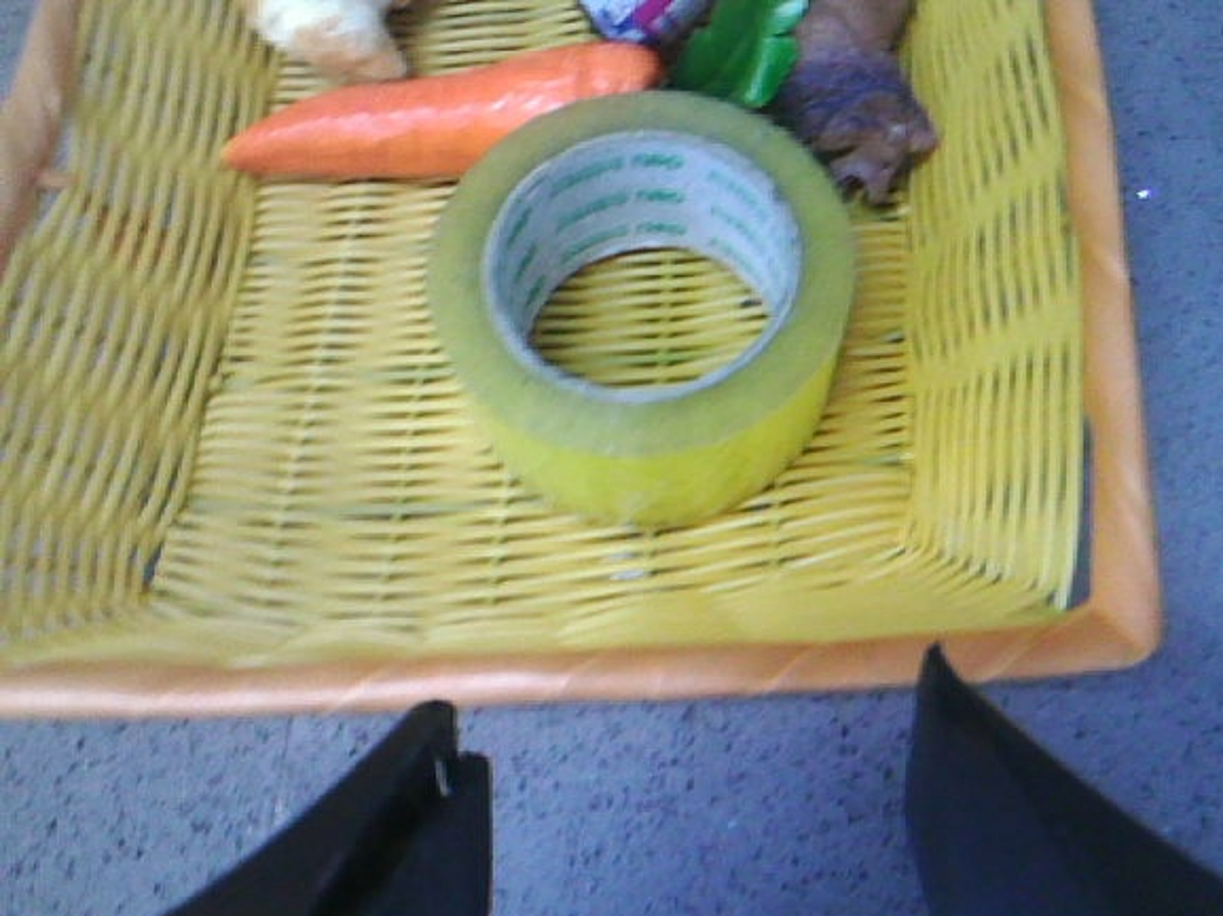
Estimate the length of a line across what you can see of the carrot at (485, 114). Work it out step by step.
Real size ≈ 13.9 cm
Edge pixels: (228, 163), (656, 82)
Size in pixels = √((656 − 228)² + (163 − 82)²) = 436 px
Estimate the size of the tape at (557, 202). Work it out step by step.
Real size ≈ 11.8 cm
Edge pixels: (567, 108), (742, 498)
Size in pixels = √((742 − 567)² + (498 − 108)²) = 427 px
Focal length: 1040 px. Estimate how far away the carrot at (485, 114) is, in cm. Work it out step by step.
Depth = focal length × real size ÷ size in pixels = 1040 × 13.9 ÷ 436 = 33.2 cm
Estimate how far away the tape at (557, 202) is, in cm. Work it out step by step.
Depth = focal length × real size ÷ size in pixels = 1040 × 11.8 ÷ 427 = 28.7 cm
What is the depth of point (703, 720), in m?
0.280
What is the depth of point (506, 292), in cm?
27.6
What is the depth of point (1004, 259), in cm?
27.9
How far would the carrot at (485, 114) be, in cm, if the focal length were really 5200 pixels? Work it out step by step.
Depth = focal length × real size ÷ size in pixels = 5200 × 13.9 ÷ 436 = 165.8 cm
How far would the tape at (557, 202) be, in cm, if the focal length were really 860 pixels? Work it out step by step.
Depth = focal length × real size ÷ size in pixels = 860 × 11.8 ÷ 427 = 23.8 cm
